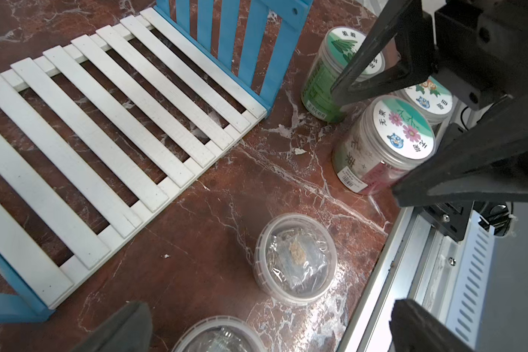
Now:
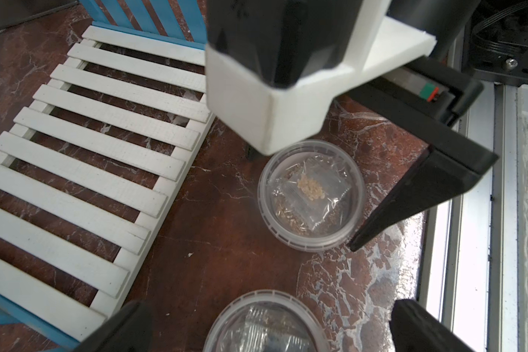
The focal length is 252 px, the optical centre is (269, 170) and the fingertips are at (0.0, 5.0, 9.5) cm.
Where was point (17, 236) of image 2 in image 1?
[6, 166]
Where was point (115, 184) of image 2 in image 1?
[122, 161]
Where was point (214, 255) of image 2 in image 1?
[187, 265]
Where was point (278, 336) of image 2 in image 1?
out of view
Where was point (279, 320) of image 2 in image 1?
[236, 345]
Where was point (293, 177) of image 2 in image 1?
[287, 240]
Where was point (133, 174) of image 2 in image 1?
[139, 159]
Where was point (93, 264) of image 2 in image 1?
[78, 228]
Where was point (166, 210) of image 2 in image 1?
[162, 209]
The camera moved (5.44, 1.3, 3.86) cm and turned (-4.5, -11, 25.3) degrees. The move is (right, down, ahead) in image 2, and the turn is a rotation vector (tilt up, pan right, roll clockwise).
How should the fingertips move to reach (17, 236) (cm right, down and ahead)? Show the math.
Same point in image 1: (6, 166)
Lens distortion: small
With the camera's turn undone = (6, 166) rotated by (4.5, 11, -25.3) degrees = (107, 234)
Disparity in x = 107 − 17 = 90 px
Pixels from centre = 107 − 269 = -162 px
Depth = (focal length × move right − pixels from centre × move ahead) / disparity = (252 × 5.44 − (-162) × 3.86) / 90 = (1370.88 − (-625.32)) / 90 = 1996.2 / 90 = 22.2 cm
Right of the camera ≈ -22.3 cm
Down from the camera ≈ 5.5 cm
Offset = (right, down, depth) − fingertips = (-22.3, 5.5, 22.2) − (0.0, 5.0, 9.5) = (-22.3, 0.5, 12.7) cm
Between the fingers? no
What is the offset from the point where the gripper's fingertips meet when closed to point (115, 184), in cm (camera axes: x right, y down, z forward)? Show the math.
Same point in image 1: (122, 161)
Lens distortion: small
With the camera's turn undone = (122, 161) rotated by (4.5, 11, -25.3) degrees = (185, 192)
Disparity in x = 185 − 115 = 70 px
Pixels from centre = 185 − 269 = -84 px
Depth = (focal length × move right − pixels from centre × move ahead) / disparity = (252 × 5.44 − (-84) × 3.86) / 70 = (1370.88 − (-324.24)) / 70 = 1695.12 / 70 = 24.2 cm
Right of the camera ≈ -14.9 cm
Down from the camera ≈ 1.2 cm
Offset = (right, down, depth) − fingertips = (-14.9, 1.2, 24.2) − (0.0, 5.0, 9.5) = (-14.9, -3.8, 14.7) cm
Between the fingers? no
